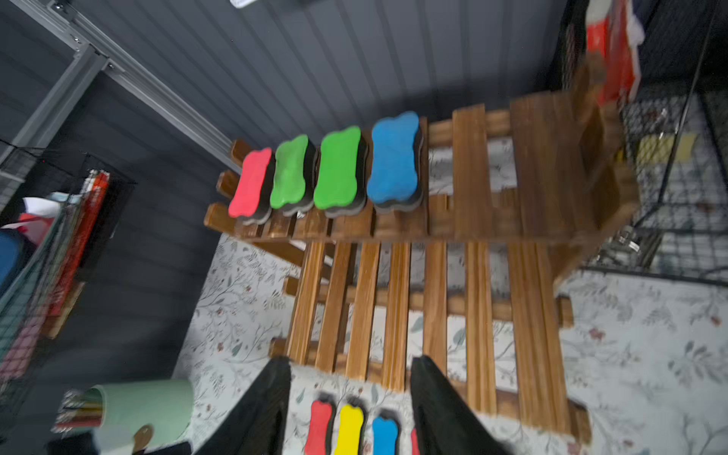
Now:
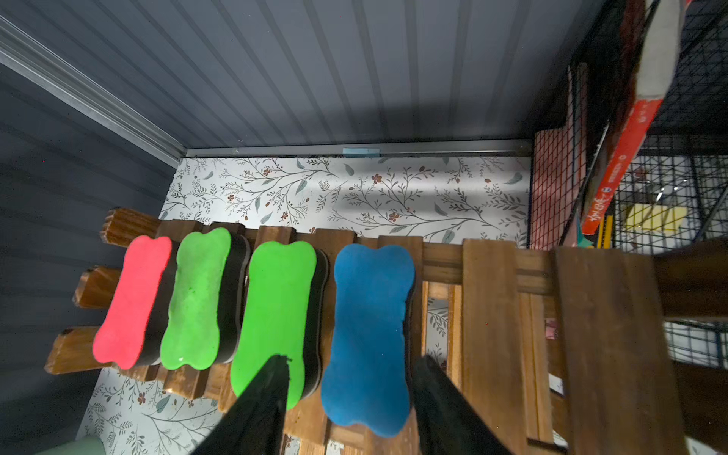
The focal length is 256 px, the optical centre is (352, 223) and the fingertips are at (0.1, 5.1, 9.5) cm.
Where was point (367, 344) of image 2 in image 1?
[392, 158]
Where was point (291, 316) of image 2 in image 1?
[347, 160]
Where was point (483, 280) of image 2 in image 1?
[465, 128]
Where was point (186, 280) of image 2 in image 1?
[282, 164]
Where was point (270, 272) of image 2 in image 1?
[333, 145]
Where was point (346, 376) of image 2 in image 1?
[380, 175]
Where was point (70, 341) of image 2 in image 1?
[216, 208]
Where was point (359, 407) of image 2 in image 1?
[389, 187]
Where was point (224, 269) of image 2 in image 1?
[305, 154]
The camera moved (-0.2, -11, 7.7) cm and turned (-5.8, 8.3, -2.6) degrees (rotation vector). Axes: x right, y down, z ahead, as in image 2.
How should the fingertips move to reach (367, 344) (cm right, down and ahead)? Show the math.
Same point in image 1: (392, 158)
Lens distortion: small
Corrected for the turn = (392, 158) rotated by (5.8, -8.3, 2.6) degrees = (359, 132)
Shift in y = 132 - 344 = -212 px
Pixels from centre = 132 - 223 = -91 px
Depth = (focal length * move down - pixels from centre * move ahead) / shift = (256 * (-11) - (-91) * 7.7) / (-212) = (-2816 - (-700.7)) / (-212) = -2115.3 / (-212) = 10.0 cm
Right of the camera ≈ 0.6 cm
Down from the camera ≈ 4.4 cm
From the fingertips = (right, down, depth) - fingertips = (0.6, 4.4, 10.0) - (0.1, 5.1, 9.5) = (0.5, -0.7, 0.5) cm
Between the fingers? maybe
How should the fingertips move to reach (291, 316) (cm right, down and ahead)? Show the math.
Same point in image 1: (347, 160)
Lens distortion: small
Corrected for the turn = (347, 160) rotated by (5.8, -8.3, 2.6) degrees = (312, 130)
Shift in y = 130 - 316 = -186 px
Pixels from centre = 130 - 223 = -93 px
Depth = (focal length * move down - pixels from centre * move ahead) / shift = (256 * (-11) - (-93) * 7.7) / (-186) = (-2816 - (-716.1)) / (-186) = -2099.9 / (-186) = 11.3 cm
Right of the camera ≈ -2.7 cm
Down from the camera ≈ 3.8 cm
From the fingertips = (right, down, depth) - fingertips = (-2.7, 3.8, 11.3) - (0.1, 5.1, 9.5) = (-2.8, -1.3, 1.8) cm
Between the fingers? no
